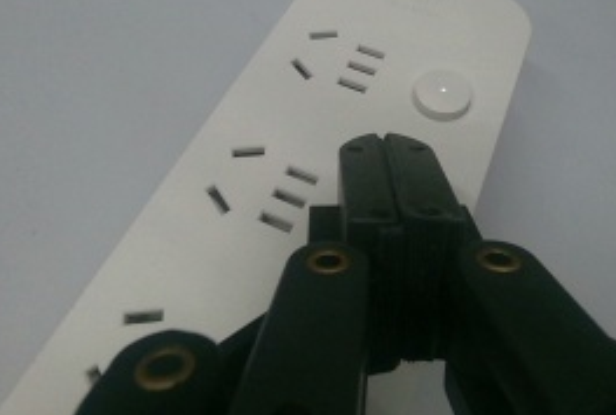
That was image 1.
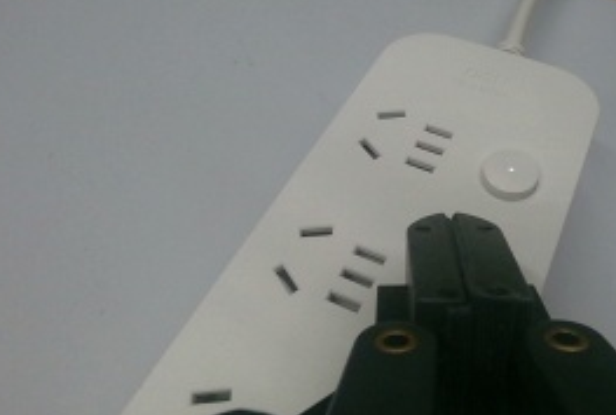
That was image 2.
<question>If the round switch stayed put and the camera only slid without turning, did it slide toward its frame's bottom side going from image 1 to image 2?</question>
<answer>No.</answer>
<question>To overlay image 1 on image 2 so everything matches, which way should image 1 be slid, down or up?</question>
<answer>Down.</answer>
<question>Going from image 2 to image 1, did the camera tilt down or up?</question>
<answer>Down.</answer>
